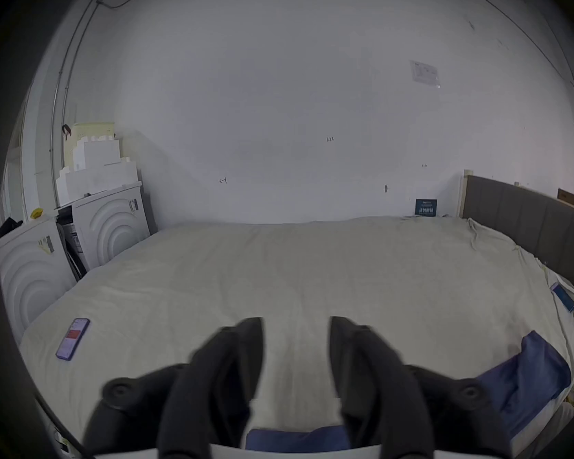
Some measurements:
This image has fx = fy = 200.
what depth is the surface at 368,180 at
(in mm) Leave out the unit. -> 1051
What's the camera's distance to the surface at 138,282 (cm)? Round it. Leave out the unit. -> 53
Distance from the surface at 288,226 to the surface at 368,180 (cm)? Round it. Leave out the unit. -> 54
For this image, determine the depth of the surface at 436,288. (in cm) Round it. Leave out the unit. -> 43
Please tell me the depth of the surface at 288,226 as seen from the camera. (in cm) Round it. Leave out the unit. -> 102
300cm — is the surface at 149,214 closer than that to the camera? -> Yes.
